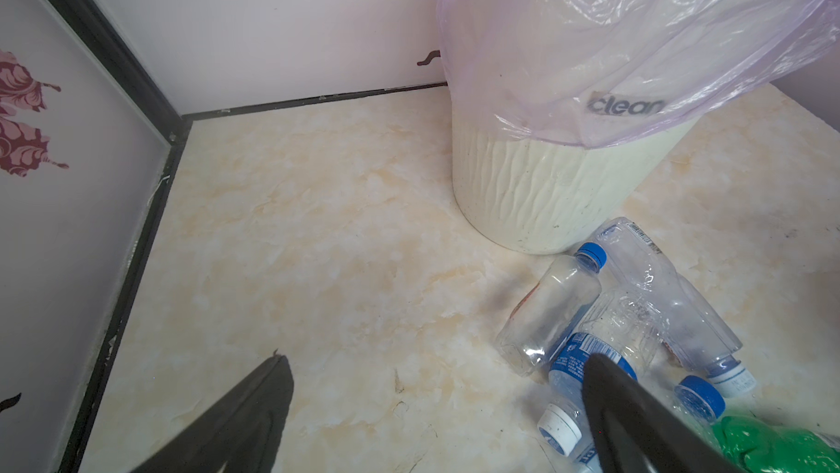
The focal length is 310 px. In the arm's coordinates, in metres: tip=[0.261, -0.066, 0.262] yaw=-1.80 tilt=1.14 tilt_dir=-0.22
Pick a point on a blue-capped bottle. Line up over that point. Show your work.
Blue-capped bottle: pixel (531, 339)
Where the gripper would land: (436, 435)
Error right in the picture ≈ 0.092 m
Error up in the picture ≈ 0.066 m
Picture right, in the arm's axes = (cos(yaw), sin(yaw)) = (cos(-1.80), sin(-1.80)) = (-0.227, -0.974)
Picture up, in the arm's axes = (-sin(yaw), cos(yaw)) = (0.974, -0.227)
Move = error right × picture right + error up × picture up = 0.092 × (-0.227, -0.974) + 0.066 × (0.974, -0.227) = (0.043, -0.105) m
Goal = tip + move = (0.261, -0.066) + (0.043, -0.105) = (0.304, -0.171) m
Distance to move = √(0.043² + (-0.105)²) = 0.113 m
Lined up before the move (within 0.02 m)? 0.113 ≥ 0.02, so no
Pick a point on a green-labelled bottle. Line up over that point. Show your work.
Green-labelled bottle: pixel (793, 458)
Where the gripper would land: (436, 435)
Error right in the picture ≈ 0.281 m
Error up in the picture ≈ -0.021 m
Picture right, in the arm's axes = (cos(yaw), sin(yaw)) = (cos(-1.80), sin(-1.80)) = (-0.227, -0.974)
Picture up, in the arm's axes = (-sin(yaw), cos(yaw)) = (0.974, -0.227)
Move = error right × picture right + error up × picture up = 0.281 × (-0.227, -0.974) + (-0.021) × (0.974, -0.227) = (-0.084, -0.269) m
Goal = tip + move = (0.261, -0.066) + (-0.084, -0.269) = (0.177, -0.335) m
Distance to move = √((-0.084)² + (-0.269)²) = 0.282 m
Lined up before the move (within 0.02 m)? 0.282 ≥ 0.02, so no
